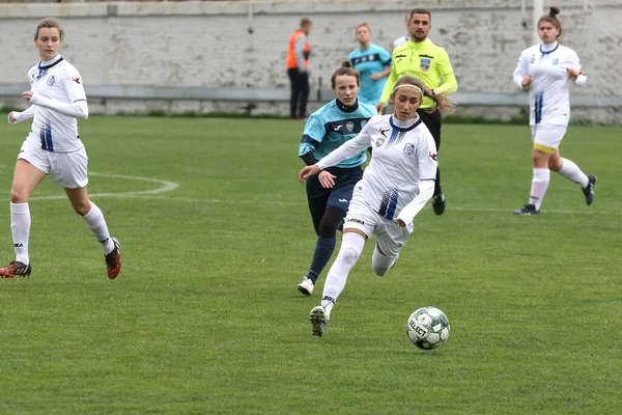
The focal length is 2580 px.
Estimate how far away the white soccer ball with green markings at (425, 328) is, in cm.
1491.4
